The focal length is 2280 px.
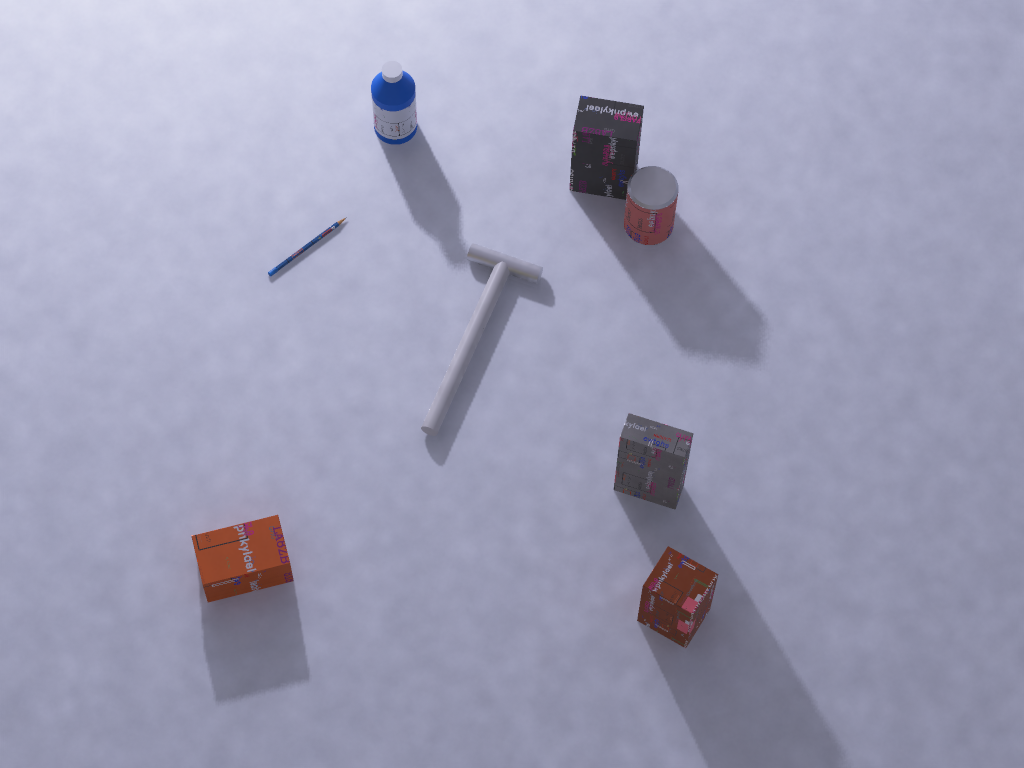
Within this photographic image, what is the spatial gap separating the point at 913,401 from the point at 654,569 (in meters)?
0.515

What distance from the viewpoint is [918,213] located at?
3.413 metres

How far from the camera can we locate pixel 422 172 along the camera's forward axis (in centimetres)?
343.8

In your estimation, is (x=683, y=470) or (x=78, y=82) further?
(x=78, y=82)

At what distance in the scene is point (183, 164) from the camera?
11.286ft

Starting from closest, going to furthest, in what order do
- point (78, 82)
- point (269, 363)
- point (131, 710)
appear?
point (131, 710) < point (269, 363) < point (78, 82)

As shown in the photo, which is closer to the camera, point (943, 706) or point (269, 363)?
point (943, 706)

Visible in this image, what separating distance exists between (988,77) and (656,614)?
3.481 ft

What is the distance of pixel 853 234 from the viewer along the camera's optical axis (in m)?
3.396

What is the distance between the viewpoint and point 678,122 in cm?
348.2

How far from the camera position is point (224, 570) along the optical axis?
3.073 metres

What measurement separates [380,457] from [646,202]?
0.531m

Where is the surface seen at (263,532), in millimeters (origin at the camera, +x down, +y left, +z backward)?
(202, 337, -3099)

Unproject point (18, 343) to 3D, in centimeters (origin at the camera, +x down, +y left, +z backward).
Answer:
(-5.9, 71.3, -329.9)

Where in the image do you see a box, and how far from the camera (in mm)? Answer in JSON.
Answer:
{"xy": [242, 558], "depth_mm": 3081}

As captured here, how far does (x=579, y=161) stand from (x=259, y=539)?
740 mm

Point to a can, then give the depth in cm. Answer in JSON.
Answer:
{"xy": [650, 205], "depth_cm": 328.6}

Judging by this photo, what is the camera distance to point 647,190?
329.8 centimetres

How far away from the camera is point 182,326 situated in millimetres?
3315
